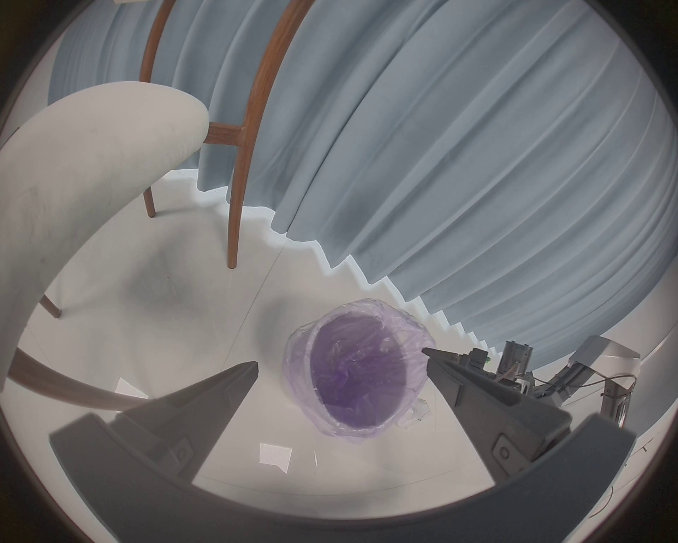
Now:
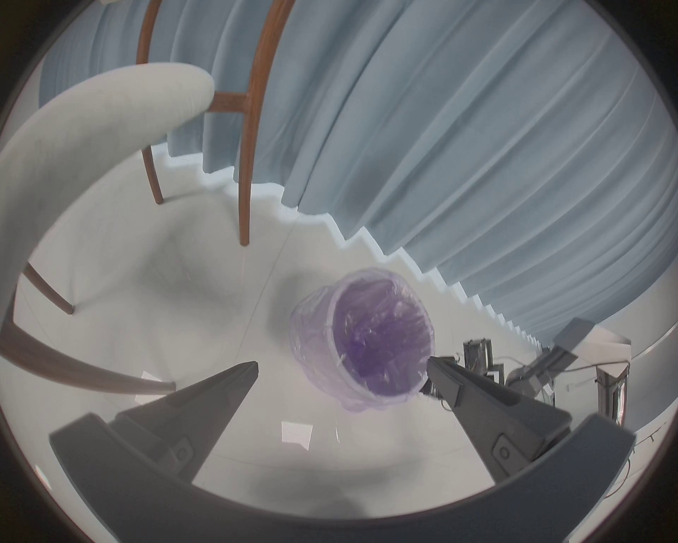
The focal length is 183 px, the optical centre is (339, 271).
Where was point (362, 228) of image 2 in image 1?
[349, 256]
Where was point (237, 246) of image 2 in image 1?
[224, 267]
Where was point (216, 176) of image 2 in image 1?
[209, 195]
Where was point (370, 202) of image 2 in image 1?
[357, 233]
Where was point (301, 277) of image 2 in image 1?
[285, 302]
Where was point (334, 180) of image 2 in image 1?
[324, 209]
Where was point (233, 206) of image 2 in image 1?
[224, 226]
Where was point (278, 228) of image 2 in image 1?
[266, 251]
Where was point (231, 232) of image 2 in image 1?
[220, 252]
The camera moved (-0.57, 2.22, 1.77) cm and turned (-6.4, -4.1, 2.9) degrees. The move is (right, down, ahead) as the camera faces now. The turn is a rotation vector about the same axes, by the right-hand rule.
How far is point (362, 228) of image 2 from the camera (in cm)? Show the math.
Same point in image 1: (349, 256)
Lens distortion: small
Without the rotation = (349, 256) rotated by (6.4, 4.1, -2.9) degrees = (361, 234)
Disparity in y = 234 - 228 = 6 px, too small to triangulate
Depth ≈ 76.0 cm
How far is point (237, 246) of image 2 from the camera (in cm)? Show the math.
Same point in image 1: (224, 267)
Lens distortion: too large to triangulate
Depth ≈ 49.1 cm
